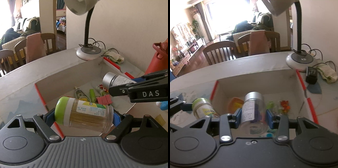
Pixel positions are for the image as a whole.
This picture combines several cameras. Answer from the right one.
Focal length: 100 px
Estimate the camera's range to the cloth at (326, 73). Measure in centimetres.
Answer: Somewhere near 36.4 cm.
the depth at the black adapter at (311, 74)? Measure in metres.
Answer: Estimated at 0.338 m.
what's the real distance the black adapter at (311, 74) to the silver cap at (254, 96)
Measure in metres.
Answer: roughly 0.308 m
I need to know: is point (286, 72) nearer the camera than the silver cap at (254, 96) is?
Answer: No
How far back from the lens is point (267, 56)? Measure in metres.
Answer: 0.574 m.
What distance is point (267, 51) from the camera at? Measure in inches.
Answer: 40.2 in or so.
